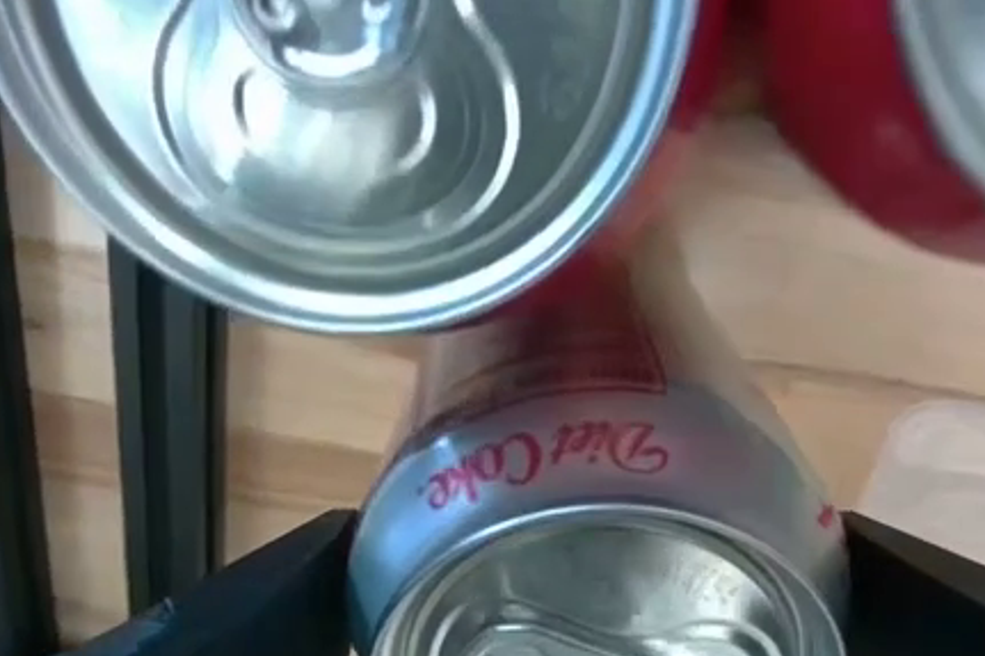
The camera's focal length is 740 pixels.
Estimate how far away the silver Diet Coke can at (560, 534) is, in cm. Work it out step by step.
Physical size ≈ 5.7 cm
Edge pixels: (355, 534), (842, 534)
Apparent size = 842 - 355 = 487 px
Distance = focal length · physical size / apparent size = 740 · 5.7 / 487 = 8.7 cm
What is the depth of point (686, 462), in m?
0.079
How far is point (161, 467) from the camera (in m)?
0.194
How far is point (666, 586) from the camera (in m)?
0.078
